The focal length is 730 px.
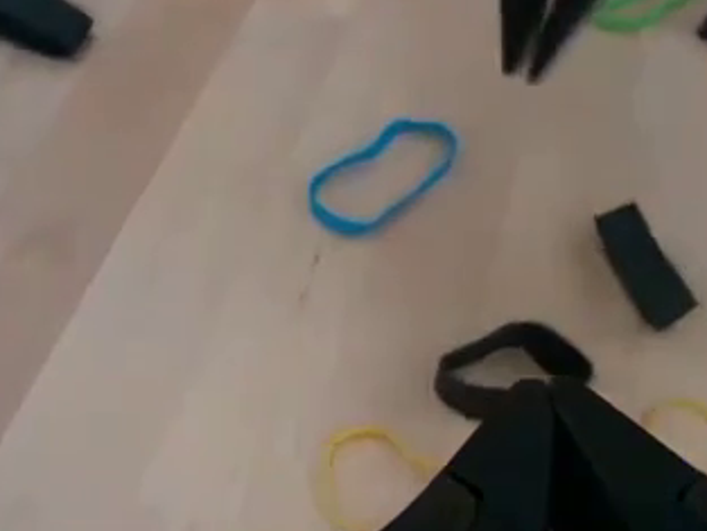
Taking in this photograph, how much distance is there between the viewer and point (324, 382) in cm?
26.1

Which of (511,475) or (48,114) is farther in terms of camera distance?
(48,114)

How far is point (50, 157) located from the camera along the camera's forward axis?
0.308 metres

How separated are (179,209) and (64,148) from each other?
5.5cm

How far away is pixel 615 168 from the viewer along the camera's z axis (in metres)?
0.316

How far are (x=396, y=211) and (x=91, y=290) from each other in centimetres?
11.8

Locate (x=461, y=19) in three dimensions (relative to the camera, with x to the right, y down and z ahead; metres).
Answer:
(0.054, -0.122, 0.361)

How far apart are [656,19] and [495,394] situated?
23.7 cm

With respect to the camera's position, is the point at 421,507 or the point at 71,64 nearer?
the point at 421,507

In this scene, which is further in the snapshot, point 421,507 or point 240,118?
point 240,118

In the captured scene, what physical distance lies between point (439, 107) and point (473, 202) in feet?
0.176

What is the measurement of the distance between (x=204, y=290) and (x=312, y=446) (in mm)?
72

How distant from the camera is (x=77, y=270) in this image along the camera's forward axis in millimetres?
282

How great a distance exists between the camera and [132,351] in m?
0.266

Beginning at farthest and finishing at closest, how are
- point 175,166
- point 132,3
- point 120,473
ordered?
point 132,3 > point 175,166 > point 120,473

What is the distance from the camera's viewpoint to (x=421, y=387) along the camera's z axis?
0.856 feet

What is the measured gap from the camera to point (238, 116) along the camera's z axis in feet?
1.058

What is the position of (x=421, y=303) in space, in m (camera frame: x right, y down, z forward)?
(0.026, 0.015, 0.278)

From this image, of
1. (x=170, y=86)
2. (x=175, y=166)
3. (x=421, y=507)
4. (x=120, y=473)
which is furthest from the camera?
(x=170, y=86)

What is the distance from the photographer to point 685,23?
36.8cm

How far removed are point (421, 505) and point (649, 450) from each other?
1.07 inches

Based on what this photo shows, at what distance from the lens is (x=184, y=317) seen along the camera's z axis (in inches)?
10.77

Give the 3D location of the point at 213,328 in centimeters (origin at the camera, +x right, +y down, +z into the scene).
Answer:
(-4.9, 2.3, 27.1)
